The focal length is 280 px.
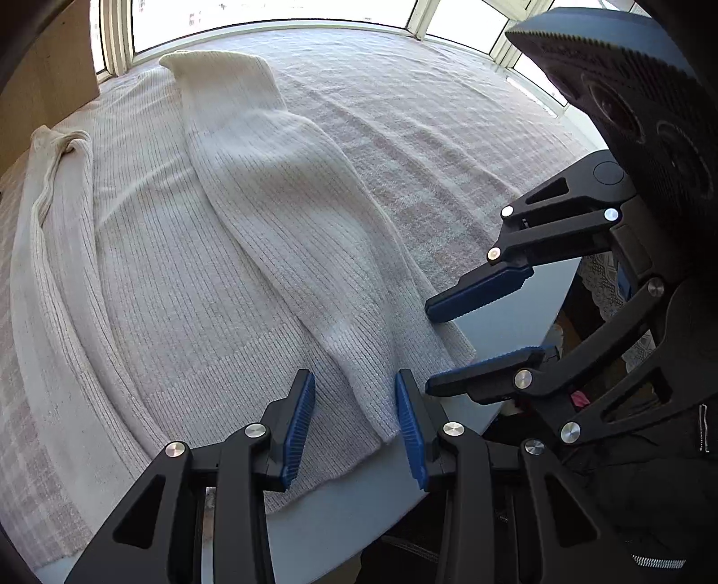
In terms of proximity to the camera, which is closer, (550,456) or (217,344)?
(550,456)

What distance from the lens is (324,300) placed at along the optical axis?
5.81 inches

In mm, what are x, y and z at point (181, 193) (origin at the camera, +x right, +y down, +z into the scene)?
(-127, -82, 163)

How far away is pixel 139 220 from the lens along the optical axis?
14.8 cm

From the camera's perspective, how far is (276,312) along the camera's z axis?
147mm

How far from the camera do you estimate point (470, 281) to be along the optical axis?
0.447ft

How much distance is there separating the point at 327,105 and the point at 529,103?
2.368 feet

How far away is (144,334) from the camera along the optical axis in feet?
0.411

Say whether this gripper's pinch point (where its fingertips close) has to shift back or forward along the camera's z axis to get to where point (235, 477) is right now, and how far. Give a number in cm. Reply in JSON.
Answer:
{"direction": "back", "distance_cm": 6.9}

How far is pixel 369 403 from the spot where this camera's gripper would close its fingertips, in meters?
0.017

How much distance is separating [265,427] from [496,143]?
41.5 centimetres

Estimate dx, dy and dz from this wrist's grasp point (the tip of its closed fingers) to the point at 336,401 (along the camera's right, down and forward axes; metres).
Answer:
(-0.009, 0.016, 0.007)

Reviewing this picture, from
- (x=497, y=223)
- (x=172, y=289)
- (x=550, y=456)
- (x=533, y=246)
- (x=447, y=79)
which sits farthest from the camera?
(x=447, y=79)

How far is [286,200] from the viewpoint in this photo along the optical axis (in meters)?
0.162

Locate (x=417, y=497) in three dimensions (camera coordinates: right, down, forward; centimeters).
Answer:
(3.7, 11.1, 12.8)

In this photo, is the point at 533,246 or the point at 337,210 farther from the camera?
the point at 337,210

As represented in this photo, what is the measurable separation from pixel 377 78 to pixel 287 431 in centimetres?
44.0

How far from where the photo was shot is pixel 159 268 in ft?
0.462

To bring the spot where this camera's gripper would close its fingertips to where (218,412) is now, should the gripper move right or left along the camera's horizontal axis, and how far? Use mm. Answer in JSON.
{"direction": "left", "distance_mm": 70}

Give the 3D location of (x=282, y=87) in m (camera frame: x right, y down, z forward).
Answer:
(-0.087, -0.261, 0.247)

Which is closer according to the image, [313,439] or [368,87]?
[313,439]

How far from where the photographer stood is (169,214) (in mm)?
155

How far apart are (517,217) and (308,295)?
123 mm

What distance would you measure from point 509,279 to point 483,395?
0.190 ft

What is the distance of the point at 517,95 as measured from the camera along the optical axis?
522 millimetres

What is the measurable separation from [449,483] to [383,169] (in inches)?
8.90

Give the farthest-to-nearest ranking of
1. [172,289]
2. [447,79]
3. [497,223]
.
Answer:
1. [447,79]
2. [497,223]
3. [172,289]
